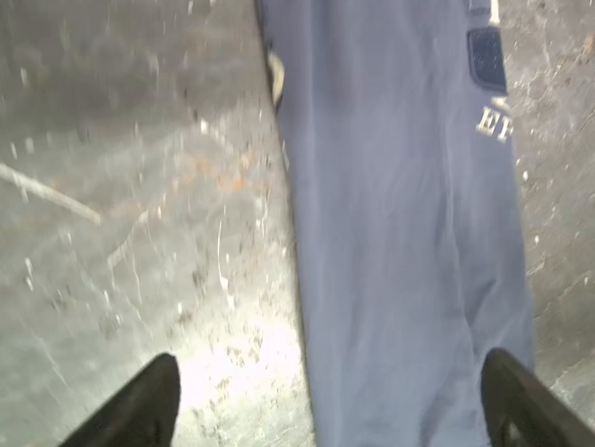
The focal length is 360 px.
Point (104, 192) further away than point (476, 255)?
no
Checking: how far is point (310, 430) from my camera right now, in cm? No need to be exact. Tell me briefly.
The depth is 27 cm.
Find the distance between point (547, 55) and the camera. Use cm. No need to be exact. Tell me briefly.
Point (547, 55) sits about 29 cm away.
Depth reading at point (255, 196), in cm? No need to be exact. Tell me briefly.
24 cm from the camera.
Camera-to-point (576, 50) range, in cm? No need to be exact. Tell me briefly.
It's roughly 30 cm from the lens.
